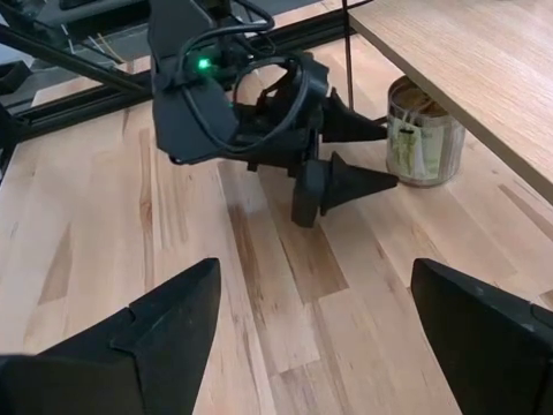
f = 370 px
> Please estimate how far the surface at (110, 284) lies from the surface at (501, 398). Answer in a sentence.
The actual distance between the surface at (110, 284) and the surface at (501, 398) is close to 39.3 centimetres.
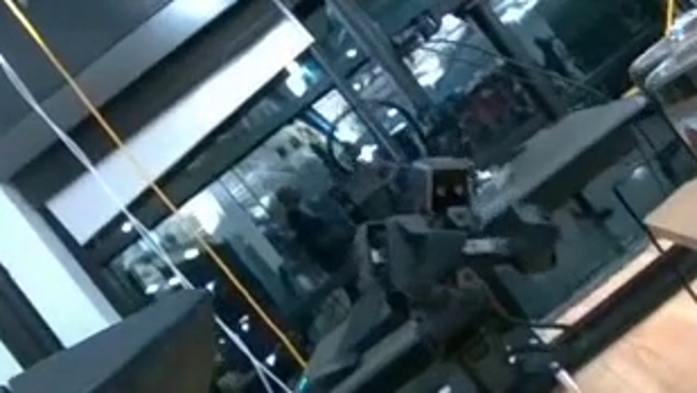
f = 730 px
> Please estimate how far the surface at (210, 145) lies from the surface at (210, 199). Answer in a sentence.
The actual distance between the surface at (210, 145) and the surface at (210, 199) is close to 30.4 centimetres.
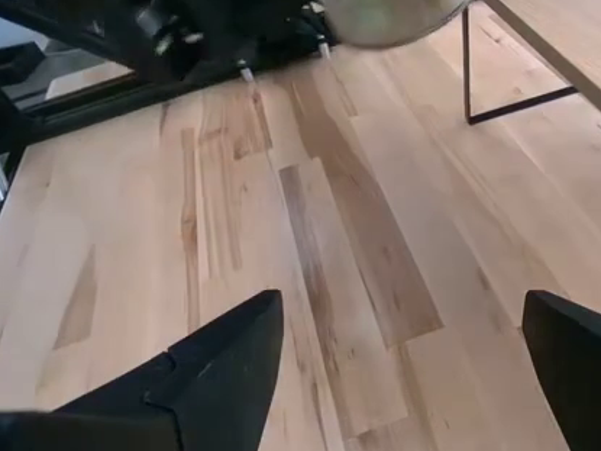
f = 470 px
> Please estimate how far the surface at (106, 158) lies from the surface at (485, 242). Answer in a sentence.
The actual distance between the surface at (106, 158) and the surface at (485, 242) is close to 46.6 centimetres.
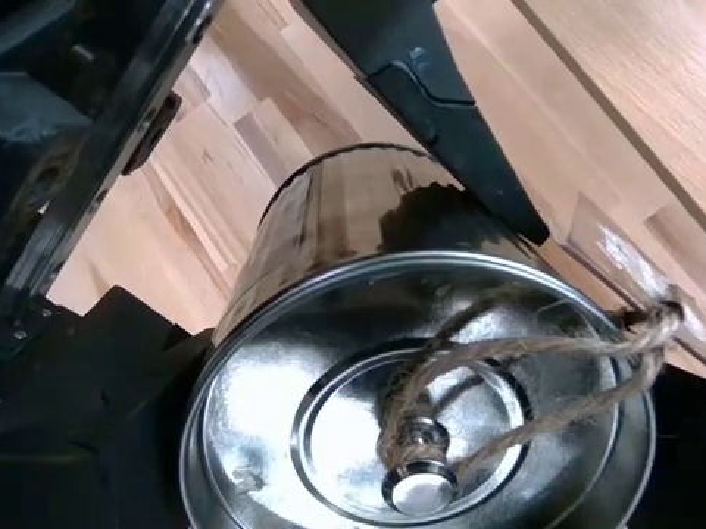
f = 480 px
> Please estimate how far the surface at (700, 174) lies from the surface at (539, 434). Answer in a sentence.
The actual distance between the surface at (700, 174) and the surface at (539, 434) is close to 22.9 centimetres.
